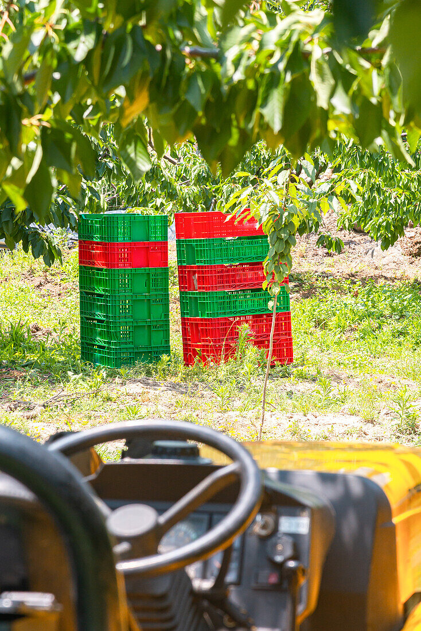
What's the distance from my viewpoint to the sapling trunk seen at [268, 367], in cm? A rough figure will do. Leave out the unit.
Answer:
429
